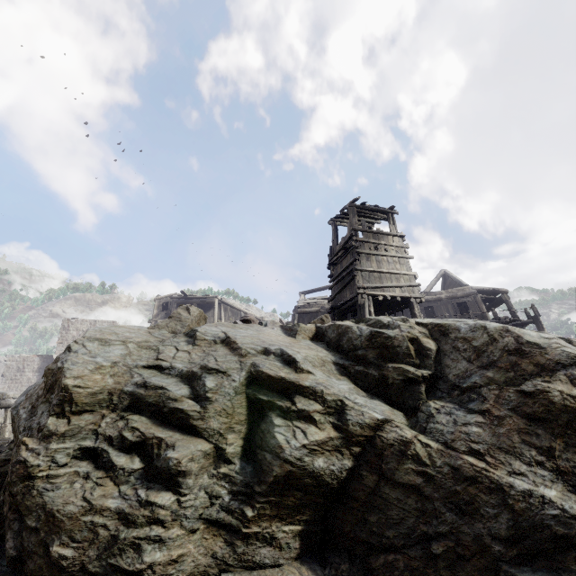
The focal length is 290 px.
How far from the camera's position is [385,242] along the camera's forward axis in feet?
52.2

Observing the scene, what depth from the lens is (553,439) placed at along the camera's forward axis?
155 inches

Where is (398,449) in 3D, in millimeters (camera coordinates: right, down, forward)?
(1673, 2452, 4371)

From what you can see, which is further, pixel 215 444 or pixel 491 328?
pixel 491 328

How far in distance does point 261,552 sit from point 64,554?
2.43 meters

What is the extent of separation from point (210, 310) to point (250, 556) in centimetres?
3076

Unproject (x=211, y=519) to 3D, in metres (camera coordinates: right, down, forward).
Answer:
(-1.05, 3.18, 3.95)

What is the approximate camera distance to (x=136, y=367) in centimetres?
508

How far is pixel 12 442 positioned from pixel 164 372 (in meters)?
4.59

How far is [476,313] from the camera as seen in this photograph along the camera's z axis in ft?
71.2

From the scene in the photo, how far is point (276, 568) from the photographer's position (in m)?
4.08

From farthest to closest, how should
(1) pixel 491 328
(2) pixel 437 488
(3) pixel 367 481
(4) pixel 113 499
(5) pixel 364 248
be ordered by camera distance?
1. (5) pixel 364 248
2. (1) pixel 491 328
3. (3) pixel 367 481
4. (2) pixel 437 488
5. (4) pixel 113 499

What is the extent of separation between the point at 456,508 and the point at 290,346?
345cm

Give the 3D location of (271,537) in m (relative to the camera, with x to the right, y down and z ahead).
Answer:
(-0.24, 3.57, 4.12)

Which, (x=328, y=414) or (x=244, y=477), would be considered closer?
(x=244, y=477)

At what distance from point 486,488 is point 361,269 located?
11.6 metres

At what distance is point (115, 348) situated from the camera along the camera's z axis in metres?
5.23

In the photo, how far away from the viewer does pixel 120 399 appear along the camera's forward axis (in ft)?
15.2

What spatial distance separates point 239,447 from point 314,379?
1574 millimetres

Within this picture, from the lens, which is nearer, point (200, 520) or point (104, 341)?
point (200, 520)

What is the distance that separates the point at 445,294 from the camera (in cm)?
2273

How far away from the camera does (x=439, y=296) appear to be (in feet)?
74.6

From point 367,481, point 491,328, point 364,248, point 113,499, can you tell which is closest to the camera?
point 113,499
